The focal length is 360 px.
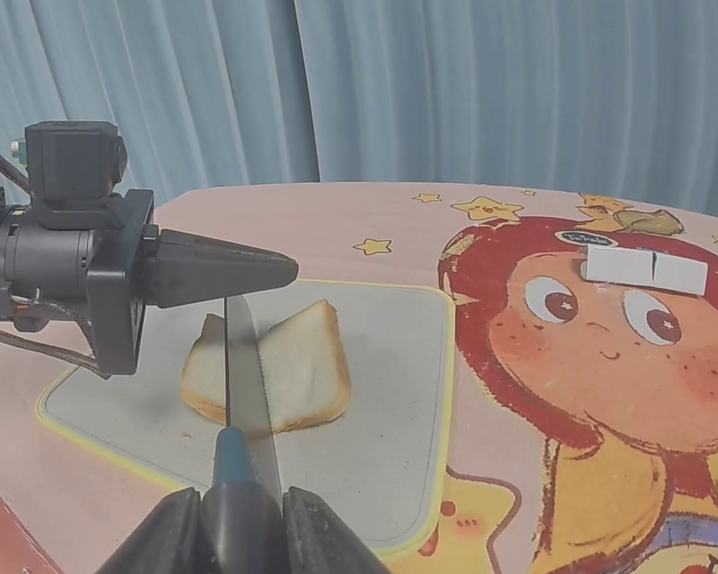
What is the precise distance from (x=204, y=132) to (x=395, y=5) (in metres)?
0.73

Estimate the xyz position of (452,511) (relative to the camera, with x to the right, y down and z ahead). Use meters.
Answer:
(0.044, 0.091, 0.137)

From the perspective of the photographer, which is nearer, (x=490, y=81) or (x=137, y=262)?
(x=137, y=262)

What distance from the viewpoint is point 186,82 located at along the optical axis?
3.349ft

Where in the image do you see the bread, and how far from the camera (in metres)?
(301, 366), 0.187 metres

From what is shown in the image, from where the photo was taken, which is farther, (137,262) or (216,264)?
(216,264)

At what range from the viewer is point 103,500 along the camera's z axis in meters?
0.12

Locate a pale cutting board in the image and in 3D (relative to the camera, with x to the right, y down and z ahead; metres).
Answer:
(371,446), at (0.008, 0.074, 0.163)

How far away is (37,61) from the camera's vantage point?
105.3cm

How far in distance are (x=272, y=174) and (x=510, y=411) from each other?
42.61 inches

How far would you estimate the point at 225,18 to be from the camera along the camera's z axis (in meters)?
0.86

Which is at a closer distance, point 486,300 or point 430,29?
point 486,300

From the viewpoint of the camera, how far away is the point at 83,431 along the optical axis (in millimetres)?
157

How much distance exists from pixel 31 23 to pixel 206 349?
1960 millimetres

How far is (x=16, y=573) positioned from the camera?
81 mm

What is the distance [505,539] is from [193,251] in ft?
0.59

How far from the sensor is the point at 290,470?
0.15m

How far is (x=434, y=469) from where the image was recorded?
15.1 centimetres

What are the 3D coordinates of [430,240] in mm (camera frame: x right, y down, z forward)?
(70, -44, 358)

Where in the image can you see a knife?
[247, 388]
